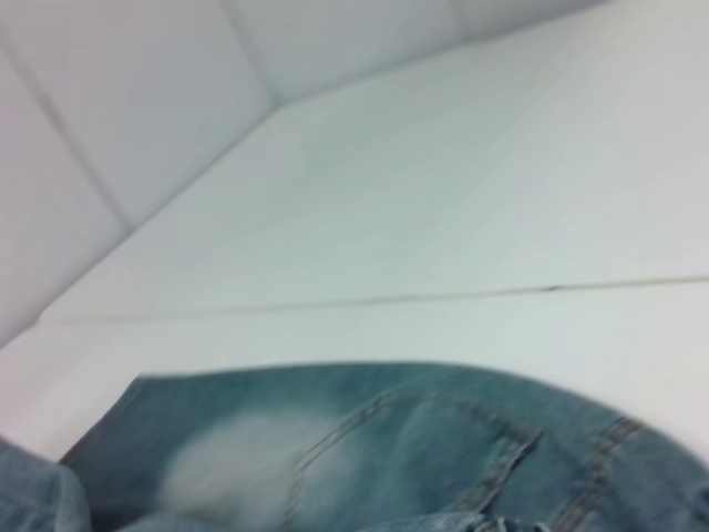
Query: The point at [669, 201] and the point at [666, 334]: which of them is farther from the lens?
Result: The point at [669, 201].
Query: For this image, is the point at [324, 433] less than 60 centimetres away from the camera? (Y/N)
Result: Y.
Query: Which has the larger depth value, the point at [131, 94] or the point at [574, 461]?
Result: The point at [131, 94] sits farther back.
